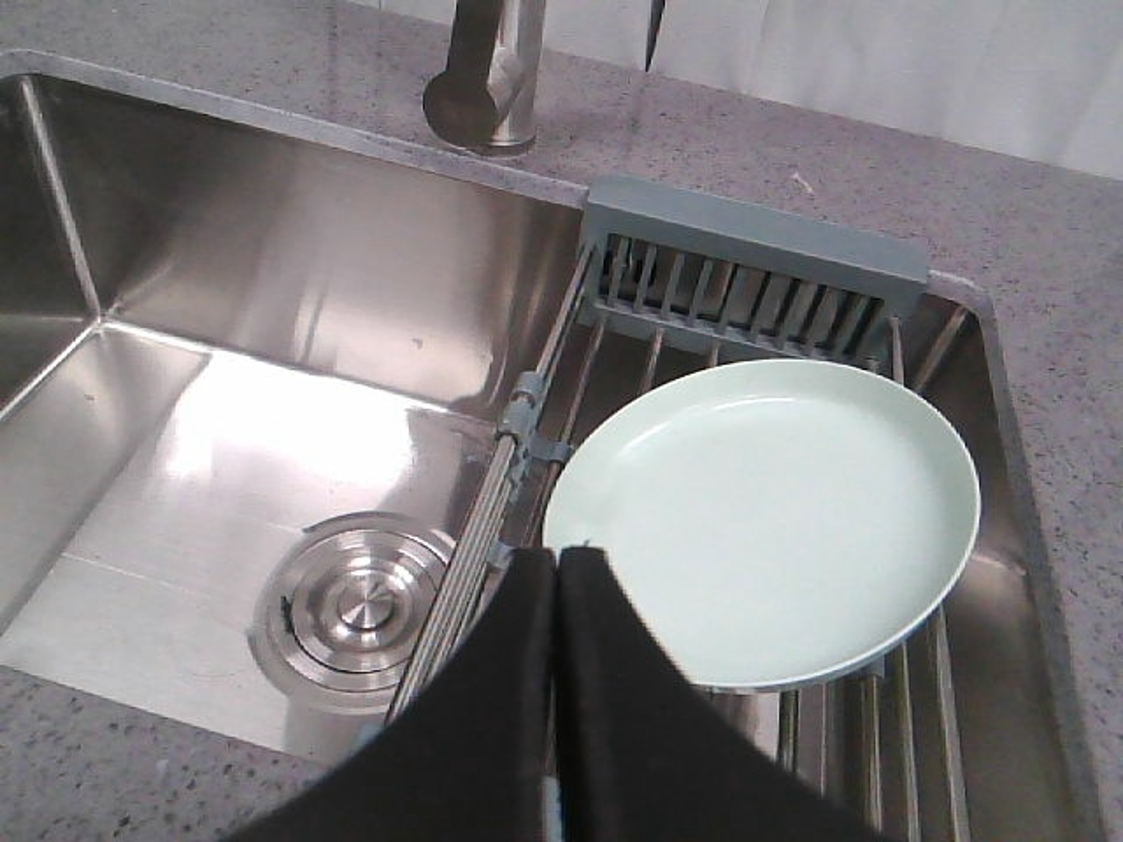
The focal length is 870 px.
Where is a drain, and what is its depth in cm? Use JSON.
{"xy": [344, 604], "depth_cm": 53.3}
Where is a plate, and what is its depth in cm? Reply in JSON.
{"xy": [781, 507], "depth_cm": 39.9}
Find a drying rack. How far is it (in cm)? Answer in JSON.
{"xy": [699, 279], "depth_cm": 51.5}
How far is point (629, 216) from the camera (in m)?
0.496
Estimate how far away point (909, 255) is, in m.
0.493
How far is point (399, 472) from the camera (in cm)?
60.2
